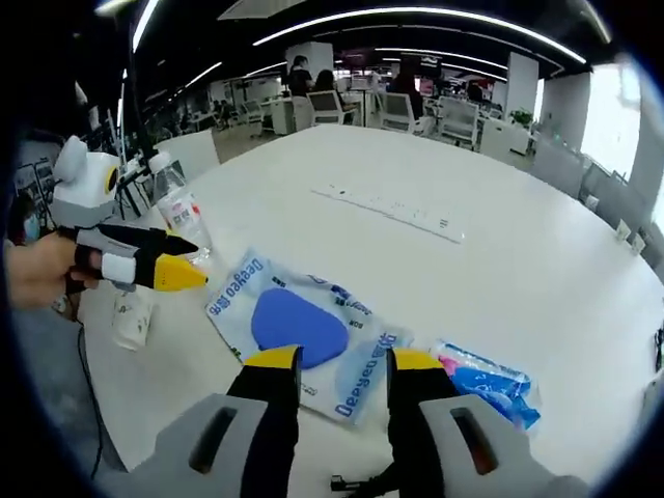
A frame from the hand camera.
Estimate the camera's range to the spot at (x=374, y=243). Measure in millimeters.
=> 306 mm.
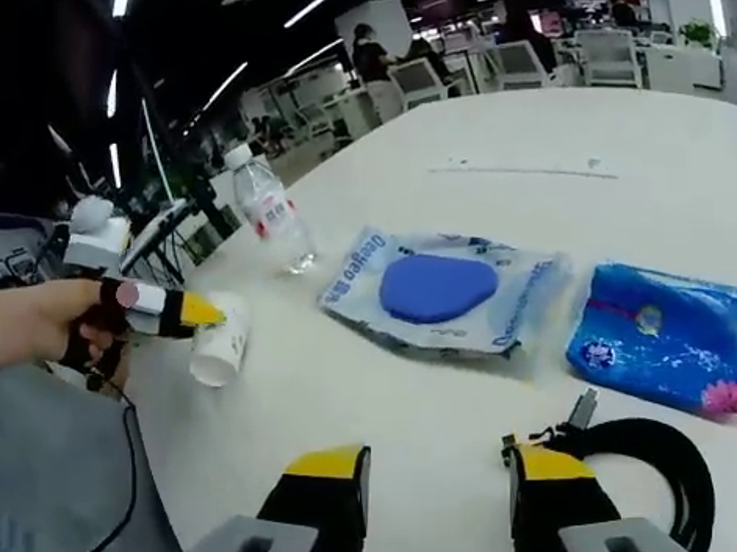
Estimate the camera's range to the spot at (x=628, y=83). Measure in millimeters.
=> 1708 mm.
